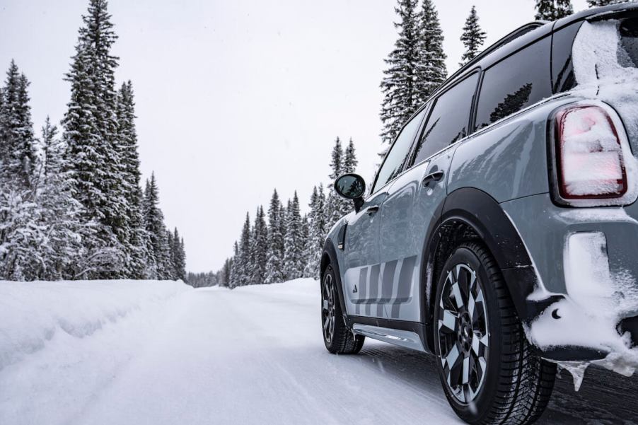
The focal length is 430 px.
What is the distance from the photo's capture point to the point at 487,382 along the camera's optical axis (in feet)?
6.18

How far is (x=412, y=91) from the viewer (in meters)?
24.6

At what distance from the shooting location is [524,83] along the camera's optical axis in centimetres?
223

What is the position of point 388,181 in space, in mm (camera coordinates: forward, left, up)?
(3885, -623, 278)

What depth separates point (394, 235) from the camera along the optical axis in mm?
3061

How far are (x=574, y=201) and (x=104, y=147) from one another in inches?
1131

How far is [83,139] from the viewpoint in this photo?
2547 centimetres

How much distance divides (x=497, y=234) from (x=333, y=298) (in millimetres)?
2911

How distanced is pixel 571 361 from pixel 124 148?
3542 cm

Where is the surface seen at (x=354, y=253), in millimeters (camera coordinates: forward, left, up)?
(3967, -319, -374)

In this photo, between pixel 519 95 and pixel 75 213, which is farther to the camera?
pixel 75 213

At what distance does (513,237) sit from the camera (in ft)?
5.84

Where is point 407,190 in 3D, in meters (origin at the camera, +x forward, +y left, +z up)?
(2.97, -0.60, 0.15)

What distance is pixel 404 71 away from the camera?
80.9 feet

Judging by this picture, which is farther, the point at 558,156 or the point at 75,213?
the point at 75,213

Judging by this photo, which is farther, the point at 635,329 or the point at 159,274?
the point at 159,274

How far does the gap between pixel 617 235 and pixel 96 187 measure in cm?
2824

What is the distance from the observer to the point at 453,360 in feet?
7.32

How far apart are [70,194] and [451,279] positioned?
814 inches

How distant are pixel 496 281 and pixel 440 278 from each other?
51 cm

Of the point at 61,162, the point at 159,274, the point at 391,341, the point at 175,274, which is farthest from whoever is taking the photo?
the point at 175,274

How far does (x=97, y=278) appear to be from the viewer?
24172mm

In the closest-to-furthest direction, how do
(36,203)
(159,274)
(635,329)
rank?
(635,329) < (36,203) < (159,274)
